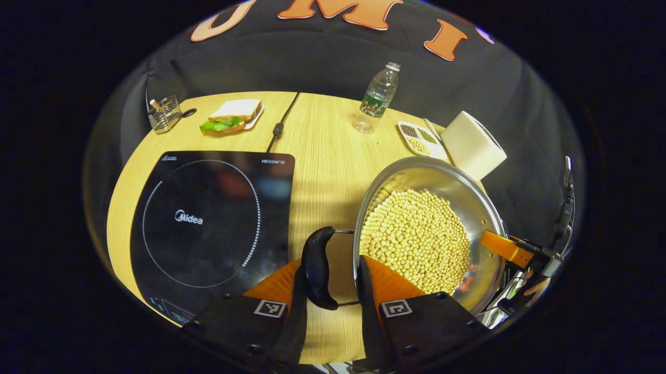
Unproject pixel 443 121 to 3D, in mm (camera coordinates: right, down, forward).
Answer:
(481, -332, 555)

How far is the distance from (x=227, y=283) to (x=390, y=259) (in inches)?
7.09

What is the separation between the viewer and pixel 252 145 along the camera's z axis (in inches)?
11.26

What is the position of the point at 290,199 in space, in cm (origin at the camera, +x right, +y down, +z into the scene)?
(-5.3, 1.6, 19.9)

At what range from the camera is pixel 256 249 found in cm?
15.2

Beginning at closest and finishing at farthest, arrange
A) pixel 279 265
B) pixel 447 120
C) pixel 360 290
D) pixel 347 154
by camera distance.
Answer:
1. pixel 360 290
2. pixel 279 265
3. pixel 347 154
4. pixel 447 120

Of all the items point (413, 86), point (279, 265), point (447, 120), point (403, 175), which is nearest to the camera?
point (279, 265)

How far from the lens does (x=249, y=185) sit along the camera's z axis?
19.2cm

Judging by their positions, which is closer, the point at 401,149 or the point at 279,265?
the point at 279,265

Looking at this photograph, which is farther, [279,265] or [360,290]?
[279,265]

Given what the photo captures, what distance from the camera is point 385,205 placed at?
7.88 inches

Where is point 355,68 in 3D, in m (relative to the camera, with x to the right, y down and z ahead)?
(0.070, -0.429, 0.391)

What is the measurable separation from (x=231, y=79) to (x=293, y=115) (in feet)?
1.185

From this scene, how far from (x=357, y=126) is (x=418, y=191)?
254 mm

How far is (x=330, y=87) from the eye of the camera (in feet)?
1.554

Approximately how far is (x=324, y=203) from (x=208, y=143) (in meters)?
0.281

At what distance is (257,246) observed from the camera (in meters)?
0.155

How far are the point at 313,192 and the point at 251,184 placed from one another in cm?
9.9

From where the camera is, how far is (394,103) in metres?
0.508

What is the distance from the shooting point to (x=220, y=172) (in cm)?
18.9

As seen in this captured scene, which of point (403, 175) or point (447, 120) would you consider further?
point (447, 120)

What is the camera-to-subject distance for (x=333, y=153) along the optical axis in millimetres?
323

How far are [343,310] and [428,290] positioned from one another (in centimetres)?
11.4
